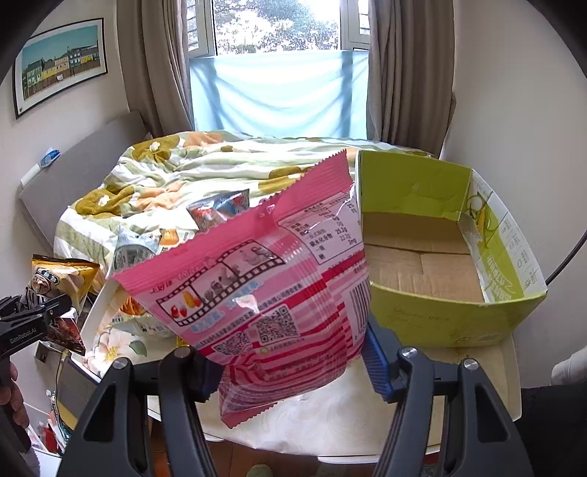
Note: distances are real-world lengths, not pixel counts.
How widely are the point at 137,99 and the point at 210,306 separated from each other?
178.1 cm

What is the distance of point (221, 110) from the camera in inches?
51.27

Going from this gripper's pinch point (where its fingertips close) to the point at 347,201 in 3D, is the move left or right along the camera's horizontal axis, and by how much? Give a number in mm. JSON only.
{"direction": "right", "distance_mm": 19}

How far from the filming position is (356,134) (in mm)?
1374

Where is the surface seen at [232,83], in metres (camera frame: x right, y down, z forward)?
(-0.414, -1.105, 1.158)

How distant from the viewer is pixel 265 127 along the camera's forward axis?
1.38 metres

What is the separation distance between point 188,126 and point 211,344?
159.0 centimetres

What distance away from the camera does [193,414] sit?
0.05 m

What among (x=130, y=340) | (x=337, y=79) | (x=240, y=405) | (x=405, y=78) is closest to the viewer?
(x=240, y=405)

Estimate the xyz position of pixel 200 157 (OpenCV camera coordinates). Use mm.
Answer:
(-465, -460, 987)

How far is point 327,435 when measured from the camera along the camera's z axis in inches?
6.75

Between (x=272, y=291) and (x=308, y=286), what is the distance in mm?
12

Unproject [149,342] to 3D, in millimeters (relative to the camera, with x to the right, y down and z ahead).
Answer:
(-207, 132, 252)

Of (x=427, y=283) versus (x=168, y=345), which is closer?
(x=168, y=345)

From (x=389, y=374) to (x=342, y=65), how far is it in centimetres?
155.2

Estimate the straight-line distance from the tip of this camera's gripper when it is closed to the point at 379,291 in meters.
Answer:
0.07

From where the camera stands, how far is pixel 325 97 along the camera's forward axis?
1208 mm

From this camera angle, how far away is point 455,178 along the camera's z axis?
1.091ft

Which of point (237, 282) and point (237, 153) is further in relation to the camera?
point (237, 153)

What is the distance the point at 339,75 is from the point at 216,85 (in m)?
0.82

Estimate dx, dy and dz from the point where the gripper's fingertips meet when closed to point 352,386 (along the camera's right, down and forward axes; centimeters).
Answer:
(6.2, 11.4, 8.0)

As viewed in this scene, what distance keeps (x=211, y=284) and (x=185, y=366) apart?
1.42 inches

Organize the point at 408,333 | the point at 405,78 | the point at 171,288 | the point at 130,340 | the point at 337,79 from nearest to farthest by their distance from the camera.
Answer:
1. the point at 171,288
2. the point at 408,333
3. the point at 130,340
4. the point at 405,78
5. the point at 337,79

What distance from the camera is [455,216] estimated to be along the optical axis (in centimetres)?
36.8

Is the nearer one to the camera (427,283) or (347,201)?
(347,201)

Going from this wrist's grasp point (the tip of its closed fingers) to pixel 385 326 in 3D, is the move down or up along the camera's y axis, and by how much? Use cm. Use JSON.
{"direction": "down", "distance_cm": 3.6}

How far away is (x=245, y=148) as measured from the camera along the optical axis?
1027 mm
